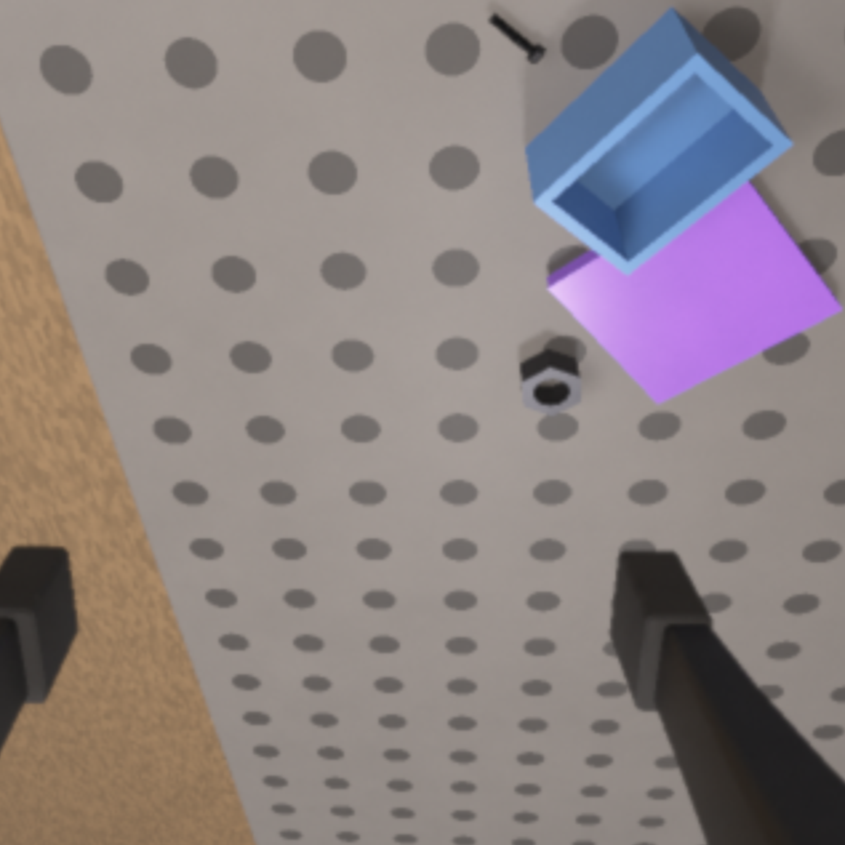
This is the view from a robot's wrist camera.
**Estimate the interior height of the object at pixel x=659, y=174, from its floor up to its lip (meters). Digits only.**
0.035

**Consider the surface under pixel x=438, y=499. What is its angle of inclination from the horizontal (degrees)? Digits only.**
0

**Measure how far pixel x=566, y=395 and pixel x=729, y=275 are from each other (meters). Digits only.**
0.087

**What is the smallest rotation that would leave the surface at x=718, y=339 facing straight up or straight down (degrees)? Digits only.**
0

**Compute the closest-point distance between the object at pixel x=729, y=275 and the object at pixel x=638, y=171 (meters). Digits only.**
0.008

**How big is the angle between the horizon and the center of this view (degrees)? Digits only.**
45

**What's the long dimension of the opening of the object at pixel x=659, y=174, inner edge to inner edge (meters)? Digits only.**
0.061

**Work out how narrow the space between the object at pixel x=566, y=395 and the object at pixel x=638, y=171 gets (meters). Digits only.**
0.071

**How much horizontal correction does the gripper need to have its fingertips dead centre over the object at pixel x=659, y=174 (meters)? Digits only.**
0.097

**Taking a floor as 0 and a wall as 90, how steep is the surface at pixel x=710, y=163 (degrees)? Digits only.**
90

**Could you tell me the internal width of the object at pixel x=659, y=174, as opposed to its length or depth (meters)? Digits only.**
0.039

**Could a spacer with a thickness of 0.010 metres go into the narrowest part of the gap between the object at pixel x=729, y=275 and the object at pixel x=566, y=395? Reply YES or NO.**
YES

